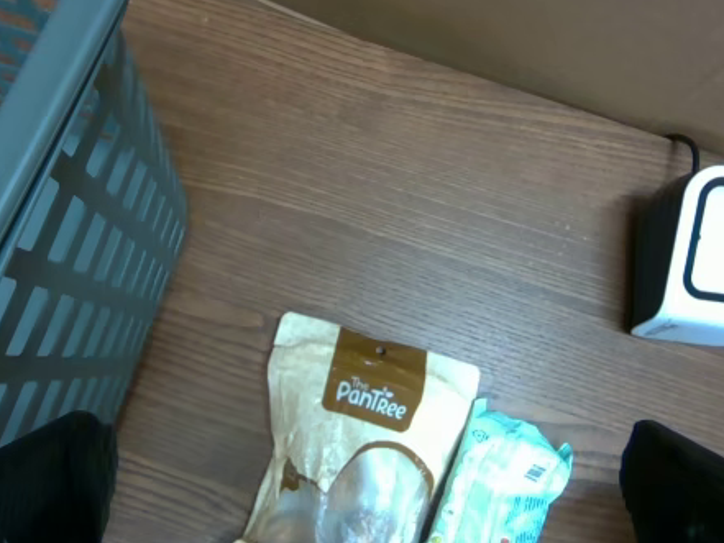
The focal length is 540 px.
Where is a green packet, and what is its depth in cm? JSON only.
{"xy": [511, 473], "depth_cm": 37.4}
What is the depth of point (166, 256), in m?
0.360
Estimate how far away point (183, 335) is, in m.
0.403
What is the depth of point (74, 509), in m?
0.087
